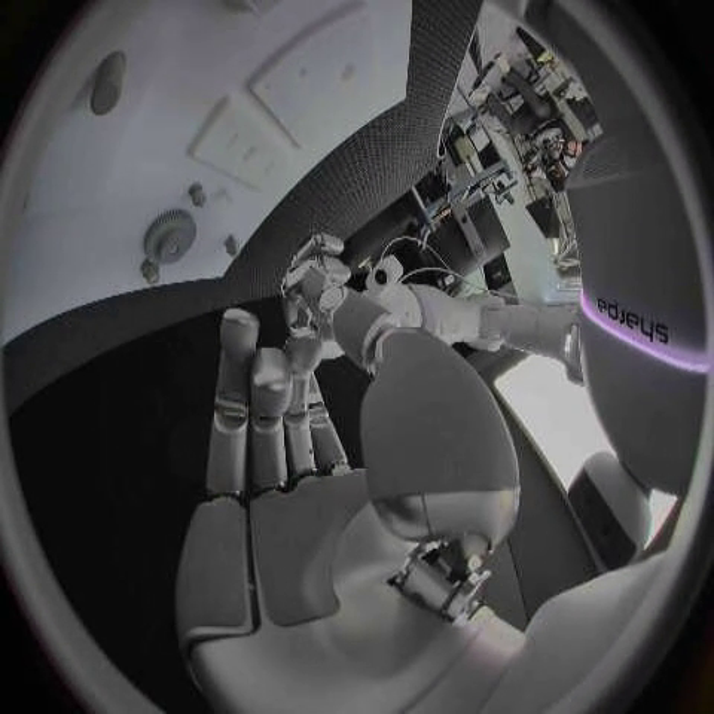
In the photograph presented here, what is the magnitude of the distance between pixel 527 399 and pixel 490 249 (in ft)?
4.58

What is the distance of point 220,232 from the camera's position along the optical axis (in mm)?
223

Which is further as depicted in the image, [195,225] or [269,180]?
[269,180]

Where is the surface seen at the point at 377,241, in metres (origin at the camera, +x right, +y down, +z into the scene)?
(0.199, -0.709, 1.443)

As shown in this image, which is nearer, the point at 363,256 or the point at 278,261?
the point at 278,261

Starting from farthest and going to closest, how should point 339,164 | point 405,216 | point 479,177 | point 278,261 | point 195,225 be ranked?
point 405,216, point 479,177, point 278,261, point 339,164, point 195,225

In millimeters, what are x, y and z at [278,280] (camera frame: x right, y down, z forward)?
(-235, -198, 607)

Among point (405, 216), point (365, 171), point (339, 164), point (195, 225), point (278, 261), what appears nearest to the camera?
point (195, 225)

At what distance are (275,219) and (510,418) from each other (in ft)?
7.47

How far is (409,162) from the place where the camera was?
39.9 centimetres

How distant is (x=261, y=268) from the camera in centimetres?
43.4

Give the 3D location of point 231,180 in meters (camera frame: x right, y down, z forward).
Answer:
(-0.132, -0.155, 0.164)

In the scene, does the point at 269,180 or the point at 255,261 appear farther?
the point at 255,261

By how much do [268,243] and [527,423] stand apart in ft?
7.17

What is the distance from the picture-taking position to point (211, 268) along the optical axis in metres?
0.27

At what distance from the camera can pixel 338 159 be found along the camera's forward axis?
0.853 feet

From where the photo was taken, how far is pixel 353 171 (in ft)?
1.04

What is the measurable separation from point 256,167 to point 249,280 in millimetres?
307

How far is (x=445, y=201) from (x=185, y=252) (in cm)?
130.6

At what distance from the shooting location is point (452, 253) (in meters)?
1.11

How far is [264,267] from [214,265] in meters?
0.17

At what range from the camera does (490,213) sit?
3.251ft

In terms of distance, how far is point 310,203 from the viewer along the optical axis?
0.33 metres
